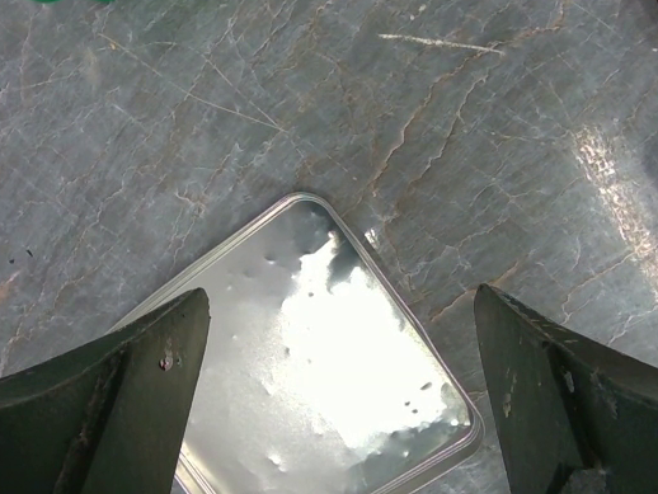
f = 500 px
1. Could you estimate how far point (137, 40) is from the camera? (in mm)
296 mm
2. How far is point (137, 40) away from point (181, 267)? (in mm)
139 mm
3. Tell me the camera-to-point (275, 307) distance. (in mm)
304 mm
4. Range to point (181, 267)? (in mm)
313 mm
